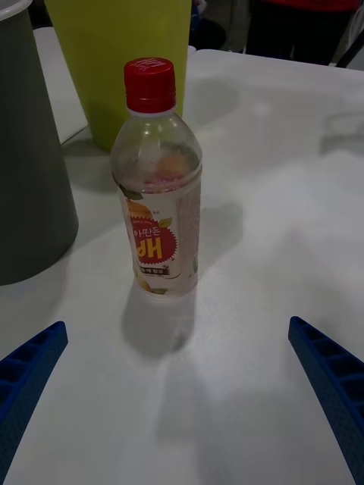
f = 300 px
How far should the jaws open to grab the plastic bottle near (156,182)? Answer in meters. 0.061
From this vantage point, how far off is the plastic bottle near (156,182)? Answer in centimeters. 19.9
